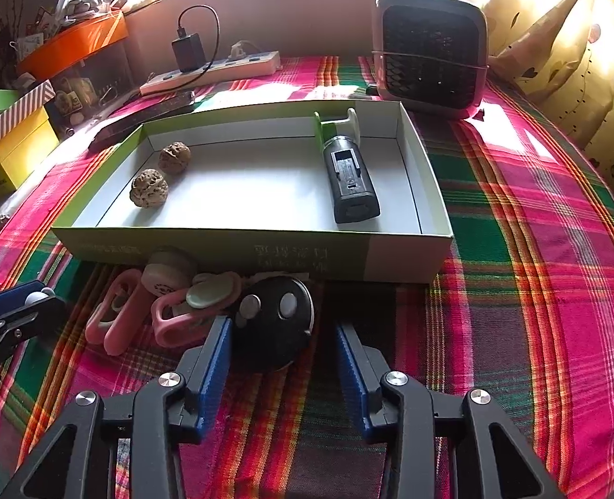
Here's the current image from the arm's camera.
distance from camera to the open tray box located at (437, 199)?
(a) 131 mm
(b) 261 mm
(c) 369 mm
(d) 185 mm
a
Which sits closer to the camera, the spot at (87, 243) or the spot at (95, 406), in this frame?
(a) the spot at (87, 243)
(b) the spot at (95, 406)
b
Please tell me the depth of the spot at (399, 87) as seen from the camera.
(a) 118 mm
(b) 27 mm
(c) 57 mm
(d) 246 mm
d
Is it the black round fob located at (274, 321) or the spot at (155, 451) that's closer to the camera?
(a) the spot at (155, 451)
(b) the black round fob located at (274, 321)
a
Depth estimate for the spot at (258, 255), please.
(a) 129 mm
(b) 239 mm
a
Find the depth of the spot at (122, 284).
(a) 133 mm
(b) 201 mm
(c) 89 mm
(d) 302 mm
a
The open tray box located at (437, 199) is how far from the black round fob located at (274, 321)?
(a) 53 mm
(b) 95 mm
b
